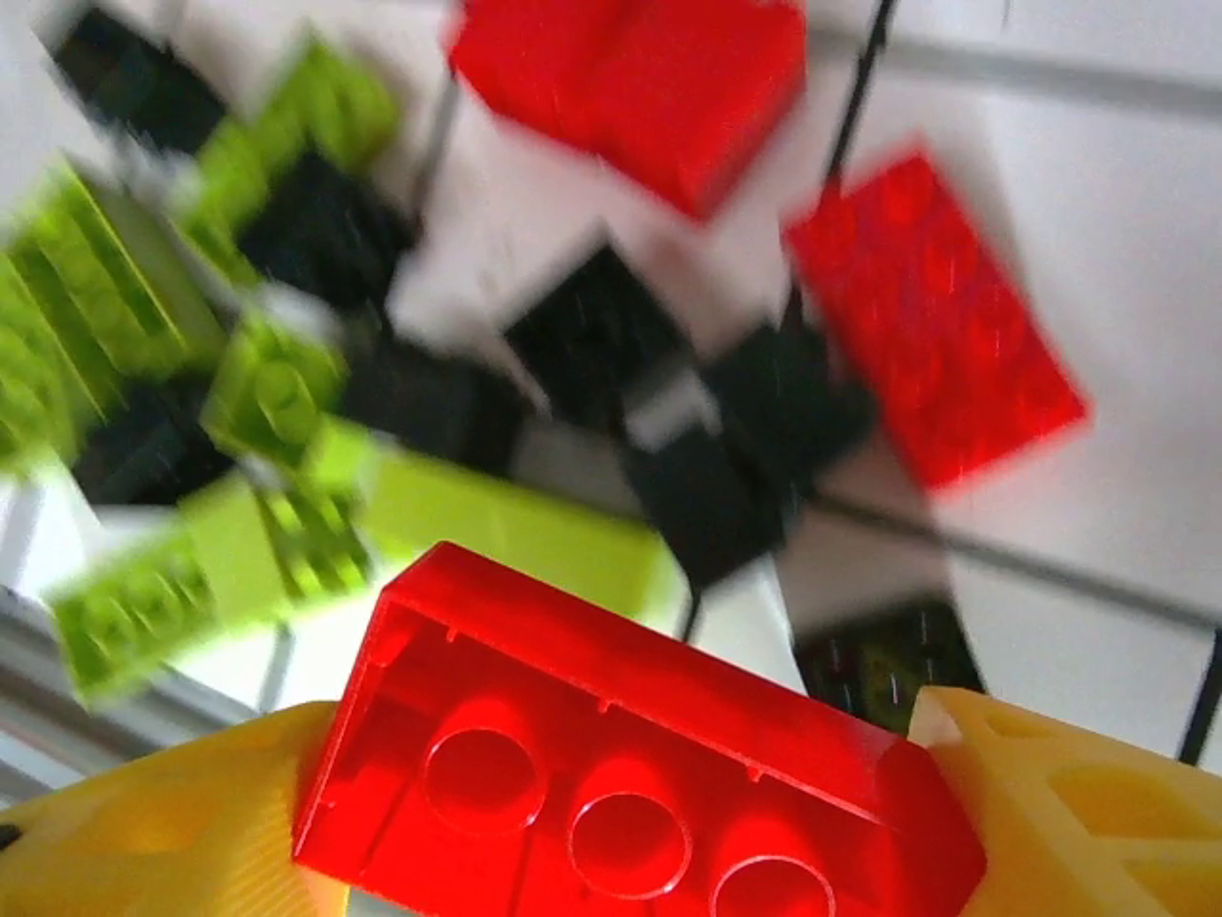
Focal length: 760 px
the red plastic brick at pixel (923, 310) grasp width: 1.2 inches
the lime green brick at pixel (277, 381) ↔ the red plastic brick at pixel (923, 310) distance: 5.6 inches
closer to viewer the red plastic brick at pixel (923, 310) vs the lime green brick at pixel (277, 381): the red plastic brick
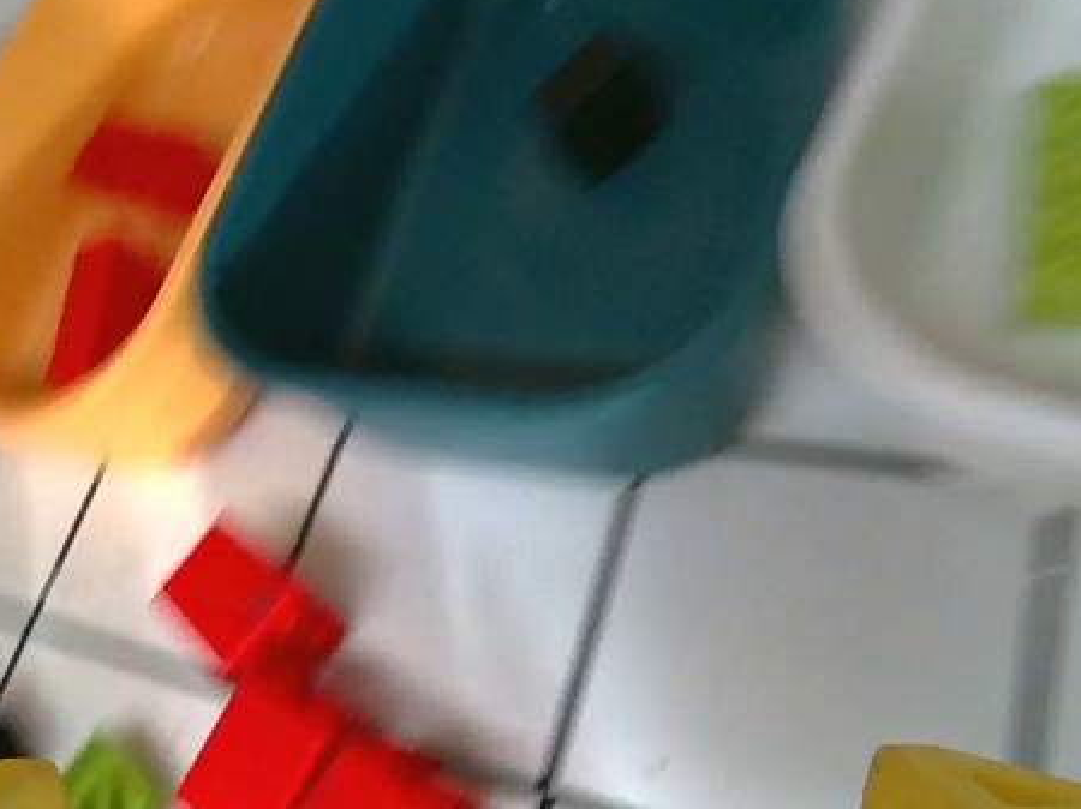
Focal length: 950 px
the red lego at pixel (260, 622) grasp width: 1.2 inches
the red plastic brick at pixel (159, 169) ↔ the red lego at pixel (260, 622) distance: 8.3 inches
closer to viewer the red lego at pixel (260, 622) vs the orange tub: the red lego
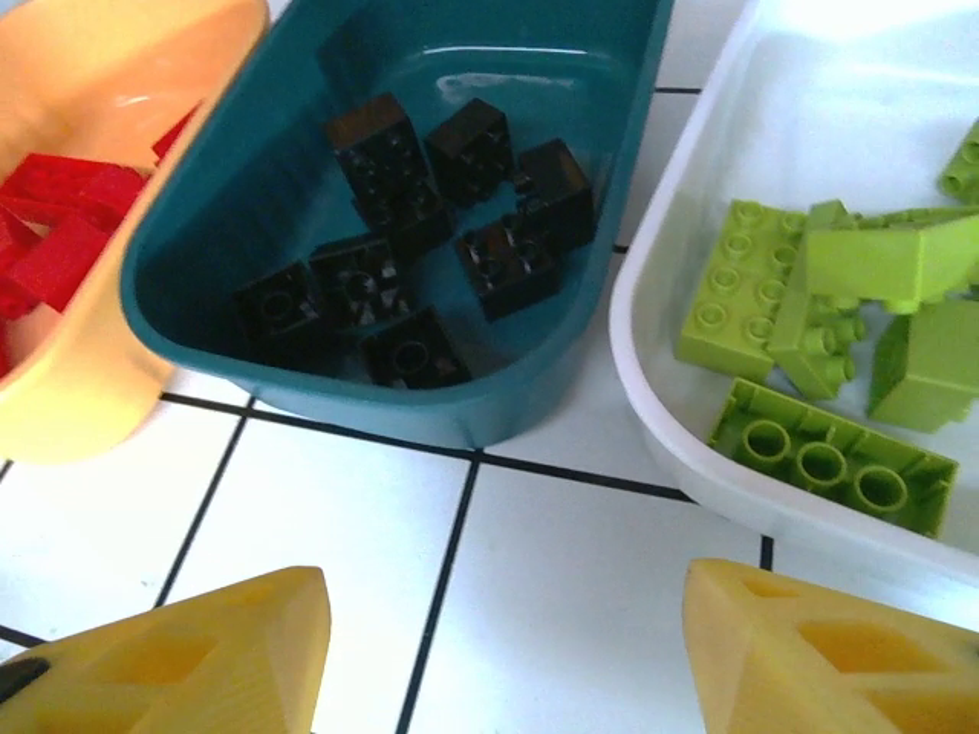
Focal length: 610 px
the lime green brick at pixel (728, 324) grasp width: 1.1 inches
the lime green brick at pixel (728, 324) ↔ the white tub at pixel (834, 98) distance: 5.6 inches
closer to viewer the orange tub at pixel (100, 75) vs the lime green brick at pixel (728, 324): the lime green brick
